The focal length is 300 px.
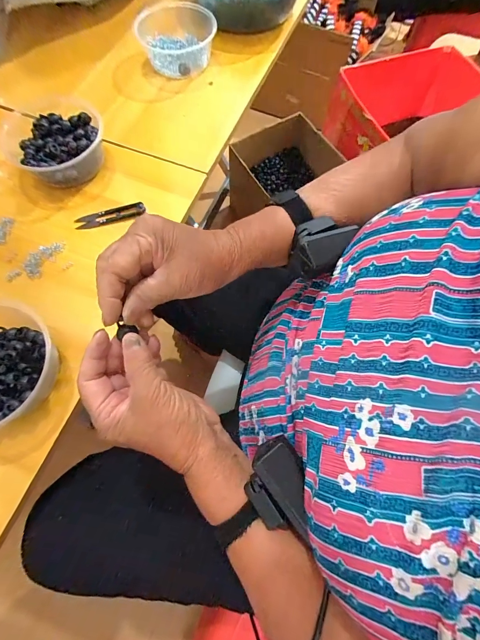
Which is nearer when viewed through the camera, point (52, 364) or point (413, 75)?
point (52, 364)

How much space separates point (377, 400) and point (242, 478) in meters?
0.125

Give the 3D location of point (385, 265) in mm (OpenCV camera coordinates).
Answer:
(95, -35, 194)

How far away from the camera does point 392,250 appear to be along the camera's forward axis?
194 mm

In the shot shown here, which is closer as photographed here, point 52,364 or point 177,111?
point 52,364

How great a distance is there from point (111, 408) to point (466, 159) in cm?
32.3

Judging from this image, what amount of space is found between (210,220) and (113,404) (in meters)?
0.882

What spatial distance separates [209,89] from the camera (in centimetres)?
54.9

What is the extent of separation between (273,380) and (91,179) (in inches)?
16.50

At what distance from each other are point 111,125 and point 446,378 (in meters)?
0.659

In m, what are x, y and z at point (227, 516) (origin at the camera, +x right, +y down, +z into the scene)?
(-0.009, 0.146, 0.221)

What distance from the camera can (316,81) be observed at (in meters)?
1.056

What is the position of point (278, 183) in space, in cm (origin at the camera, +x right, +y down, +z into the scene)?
(12.1, -43.2, 94.7)

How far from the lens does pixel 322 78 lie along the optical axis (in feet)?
3.423

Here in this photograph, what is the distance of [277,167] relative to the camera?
37.46 inches

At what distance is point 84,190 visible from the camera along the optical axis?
0.457 m

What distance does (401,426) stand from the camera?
0.150 meters

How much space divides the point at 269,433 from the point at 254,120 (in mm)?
1335

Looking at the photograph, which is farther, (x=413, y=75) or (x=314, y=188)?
(x=413, y=75)

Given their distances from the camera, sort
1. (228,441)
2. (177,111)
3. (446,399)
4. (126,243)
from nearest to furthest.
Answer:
1. (446,399)
2. (126,243)
3. (228,441)
4. (177,111)

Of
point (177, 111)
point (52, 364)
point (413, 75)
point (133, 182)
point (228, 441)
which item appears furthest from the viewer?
point (413, 75)

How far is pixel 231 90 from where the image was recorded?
22.18 inches

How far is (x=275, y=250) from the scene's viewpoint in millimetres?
276
